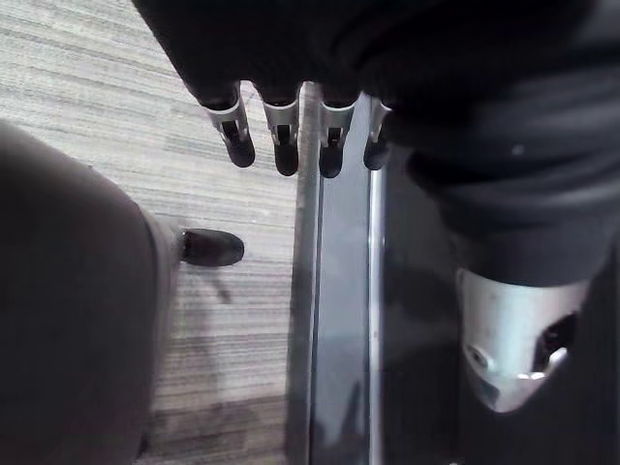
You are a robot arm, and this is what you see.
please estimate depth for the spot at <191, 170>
Around 530 mm
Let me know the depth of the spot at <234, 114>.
Around 123 mm
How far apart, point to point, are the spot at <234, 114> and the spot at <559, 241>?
Around 117 mm
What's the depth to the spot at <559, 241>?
Around 65 mm
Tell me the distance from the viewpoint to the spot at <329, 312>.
Around 477 mm
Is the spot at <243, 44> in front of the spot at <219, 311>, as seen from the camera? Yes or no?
Yes
